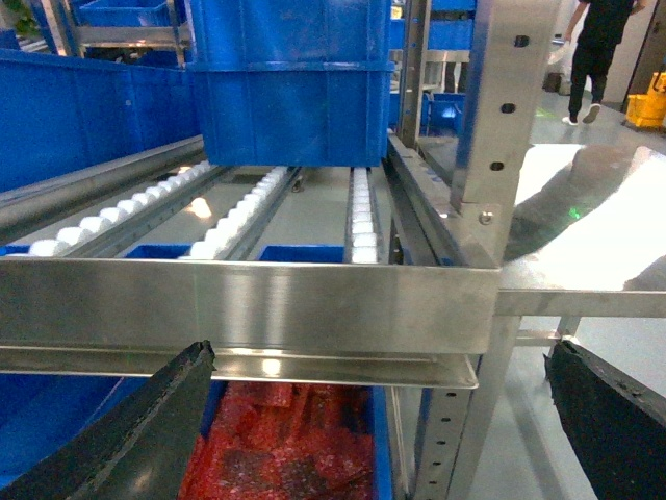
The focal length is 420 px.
> If I'm looking through this camera, how far away is the spot at pixel 500,334?
A) 76 cm B) 34 cm C) 51 cm D) 115 cm
C) 51 cm
> If I'm looking through this camera, how far away is the spot at pixel 159,96?
A) 85 cm B) 123 cm
A) 85 cm
> If I'm looking through this camera, how far away is the spot at pixel 77,303?
A) 15 cm B) 30 cm C) 118 cm D) 60 cm
B) 30 cm
> If I'm looking through this camera, how far away is the spot at pixel 331,110?
A) 33 cm B) 70 cm
B) 70 cm
> If I'm looking through this camera, how far away is the spot at pixel 253,467?
A) 37 cm B) 67 cm
B) 67 cm
